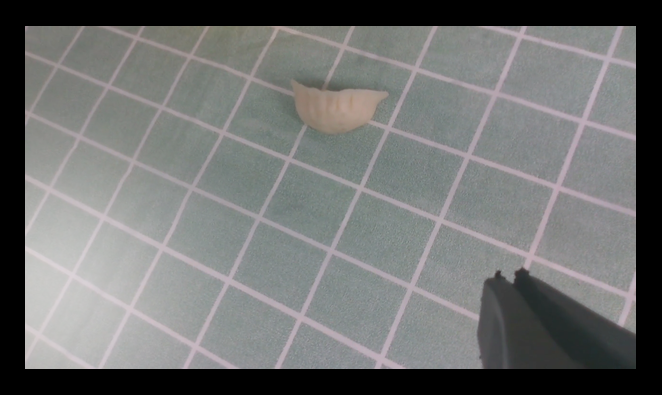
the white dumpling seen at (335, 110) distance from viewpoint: 234 millimeters
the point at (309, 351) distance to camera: 230 millimeters
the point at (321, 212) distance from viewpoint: 245 millimeters
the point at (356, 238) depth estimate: 238 millimeters
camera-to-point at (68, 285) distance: 269 millimeters
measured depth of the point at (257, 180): 258 millimeters
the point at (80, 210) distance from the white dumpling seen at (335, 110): 178 millimeters
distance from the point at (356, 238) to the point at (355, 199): 22 millimeters
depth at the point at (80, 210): 279 millimeters
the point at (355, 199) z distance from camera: 243 millimeters
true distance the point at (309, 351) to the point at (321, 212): 75 millimeters
